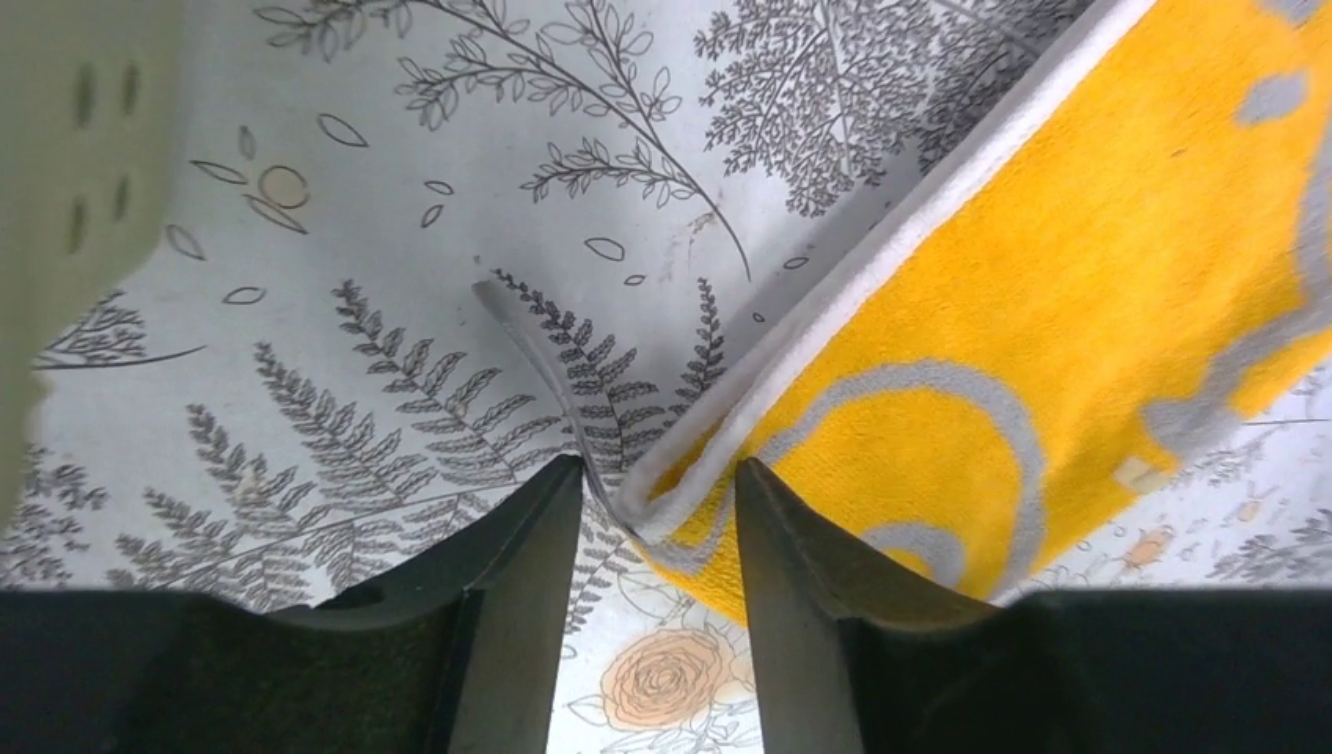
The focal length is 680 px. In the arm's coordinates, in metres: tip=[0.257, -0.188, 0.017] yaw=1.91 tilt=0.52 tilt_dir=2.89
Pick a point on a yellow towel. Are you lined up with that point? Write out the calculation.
Yellow towel: pixel (1075, 313)
Going straight down, the gripper lands at: (655, 468)
Error right in the image: about 0.107 m
Error up in the image: about 0.026 m
Image right, in the arm's axes = (cos(yaw), sin(yaw)) = (cos(1.91), sin(1.91)) = (-0.333, 0.943)
Image up, in the arm's axes = (-sin(yaw), cos(yaw)) = (-0.943, -0.333)
Move = error right * image right + error up * image up = 0.107 * (-0.333, 0.943) + 0.026 * (-0.943, -0.333) = (-0.060, 0.092) m
Target = tip + move = (0.257, -0.188) + (-0.060, 0.092) = (0.197, -0.096) m
Length of the move = sqrt((-0.060)^2 + 0.092^2) = 0.110 m
Lined up (within 0.02 m)? 0.110 >= 0.02, so no
